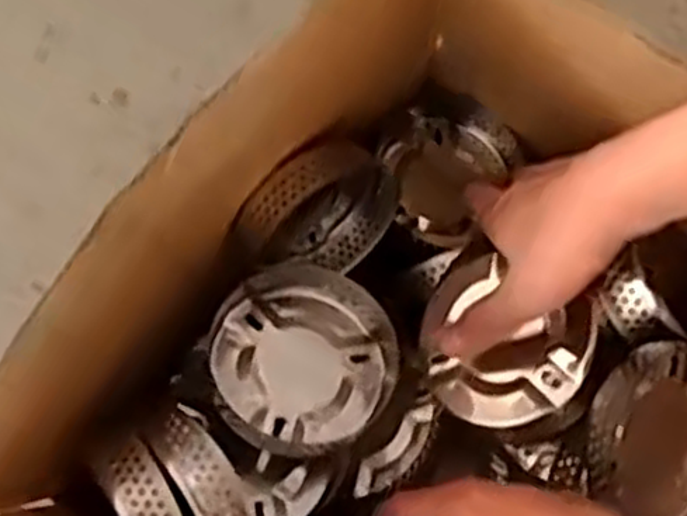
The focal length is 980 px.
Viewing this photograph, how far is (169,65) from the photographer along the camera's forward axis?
0.949 m

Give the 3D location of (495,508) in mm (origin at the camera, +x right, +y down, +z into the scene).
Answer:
(71, 117, 456)

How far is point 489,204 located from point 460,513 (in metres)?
0.164

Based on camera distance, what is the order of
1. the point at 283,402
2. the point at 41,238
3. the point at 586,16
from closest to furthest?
the point at 586,16 < the point at 283,402 < the point at 41,238

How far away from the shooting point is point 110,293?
1.502ft

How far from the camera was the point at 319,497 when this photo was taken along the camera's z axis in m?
0.580

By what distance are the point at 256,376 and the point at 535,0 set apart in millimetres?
255

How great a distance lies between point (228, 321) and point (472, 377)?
0.146 meters

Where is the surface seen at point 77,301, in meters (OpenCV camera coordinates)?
(-0.120, 0.020, 0.447)

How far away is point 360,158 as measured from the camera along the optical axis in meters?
0.570

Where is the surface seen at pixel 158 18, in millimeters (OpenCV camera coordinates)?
(-182, -234, 966)

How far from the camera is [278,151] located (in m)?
0.522

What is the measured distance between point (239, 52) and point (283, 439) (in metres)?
0.503

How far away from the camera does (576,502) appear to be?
45.2 cm

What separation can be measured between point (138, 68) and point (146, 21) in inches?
1.98

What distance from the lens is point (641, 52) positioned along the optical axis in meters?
0.443

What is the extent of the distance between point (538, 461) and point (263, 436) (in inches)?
7.00

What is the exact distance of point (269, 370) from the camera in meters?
0.562

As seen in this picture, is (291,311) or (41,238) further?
(41,238)

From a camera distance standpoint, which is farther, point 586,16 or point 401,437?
point 401,437

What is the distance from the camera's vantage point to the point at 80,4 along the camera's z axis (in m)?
0.987

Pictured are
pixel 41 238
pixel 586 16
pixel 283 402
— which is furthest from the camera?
pixel 41 238

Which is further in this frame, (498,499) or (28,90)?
(28,90)
